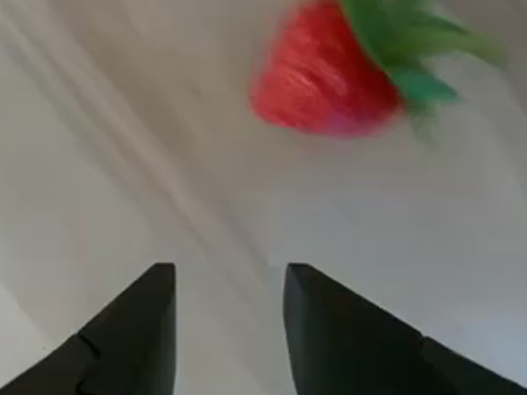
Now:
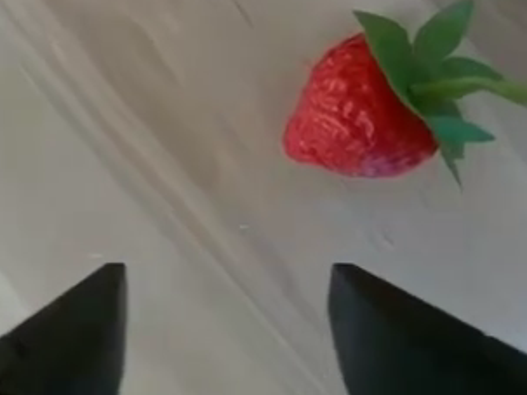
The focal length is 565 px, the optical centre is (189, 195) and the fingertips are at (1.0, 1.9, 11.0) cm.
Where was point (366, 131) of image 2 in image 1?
[336, 89]
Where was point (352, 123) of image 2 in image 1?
[322, 80]
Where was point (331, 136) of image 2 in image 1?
[299, 94]
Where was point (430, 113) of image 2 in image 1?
[398, 71]
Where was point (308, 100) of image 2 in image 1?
[277, 57]
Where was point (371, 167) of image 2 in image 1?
[340, 126]
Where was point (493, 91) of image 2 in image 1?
[461, 48]
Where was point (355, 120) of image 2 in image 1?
[325, 78]
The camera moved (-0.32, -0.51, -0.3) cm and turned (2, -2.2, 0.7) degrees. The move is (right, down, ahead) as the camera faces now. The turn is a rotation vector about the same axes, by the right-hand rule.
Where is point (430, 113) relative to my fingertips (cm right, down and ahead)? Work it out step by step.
In image 1: (398, 71)
Lens distortion: small
Corrected for the turn = (398, 71) rotated by (-2, 2.2, -0.7) degrees = (420, 87)
Shift in y = 87 - 113 = -26 px
Pixels from centre = 87 - 195 = -108 px
Depth = (focal length * move down - pixels from centre * move ahead) / shift = (565 * (-0.51) - (-108) * (-0.3)) / (-26) = (-288.15 - 32.4) / (-26) = -320.55 / (-26) = 12.3 cm
Right of the camera = (x - centre x) * depth / focal length = (430 - 189) * 12.3 / 565 = 5.2 cm
Down from the camera = (y - centre y) * depth / focal length = (113 - 195) * 12.3 / 565 = -1.8 cm
From the fingertips = (right, down, depth) - fingertips = (5.2, -1.8, 12.3) - (1.0, 1.9, 11.0) = (4.2, -3.7, 1.3) cm
Would closing now pinch that exact spot? no
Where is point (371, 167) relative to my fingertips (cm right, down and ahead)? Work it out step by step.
In image 1: (340, 126)
Lens distortion: small
Corrected for the turn = (340, 126) rotated by (-2, 2.2, -0.7) degrees = (362, 143)
Shift in y = 143 - 167 = -24 px
Pixels from centre = 143 - 195 = -52 px
Depth = (focal length * move down - pixels from centre * move ahead) / shift = (565 * (-0.51) - (-52) * (-0.3)) / (-24) = (-288.15 - 15.6) / (-24) = -303.75 / (-24) = 12.7 cm
Right of the camera = (x - centre x) * depth / focal length = (371 - 189) * 12.7 / 565 = 4.1 cm
Down from the camera = (y - centre y) * depth / focal length = (167 - 195) * 12.7 / 565 = -0.6 cm
From the fingertips = (right, down, depth) - fingertips = (4.1, -0.6, 12.7) - (1.0, 1.9, 11.0) = (3.1, -2.5, 1.7) cm
Would closing now pinch that exact spot? no
